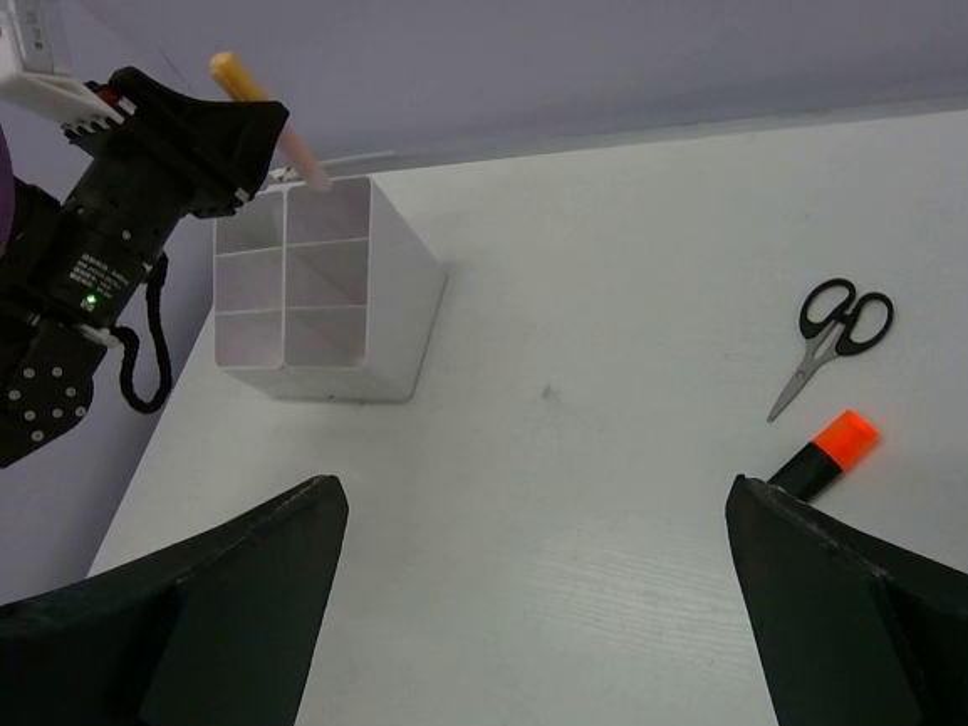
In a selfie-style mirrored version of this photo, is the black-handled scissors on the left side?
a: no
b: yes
b

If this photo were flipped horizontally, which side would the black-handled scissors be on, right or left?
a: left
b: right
a

